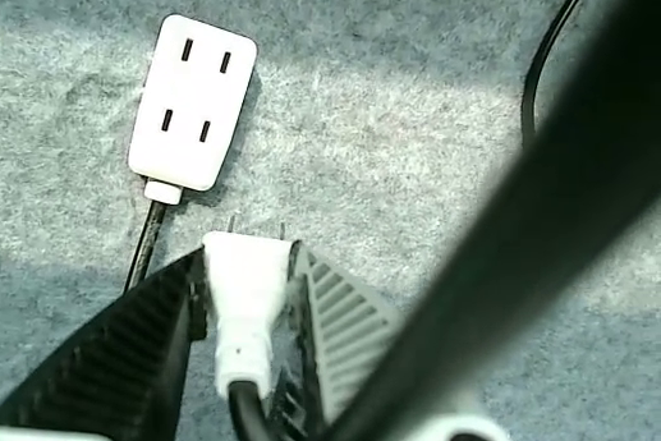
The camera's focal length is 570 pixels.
Query: Need the white outlet block's length. No need to be exact.
Result: About 6 cm
Query: How wide should I open the fingers to get around the white outlet block? No need to be exact.
Result: About 3 cm
Query: Which object has the greater depth, the white plug or the white outlet block?
Result: The white outlet block
Query: how far is the white outlet block at (192, 101) from the white plug at (249, 306) in real life
No need to be exact.
Result: About 9 cm
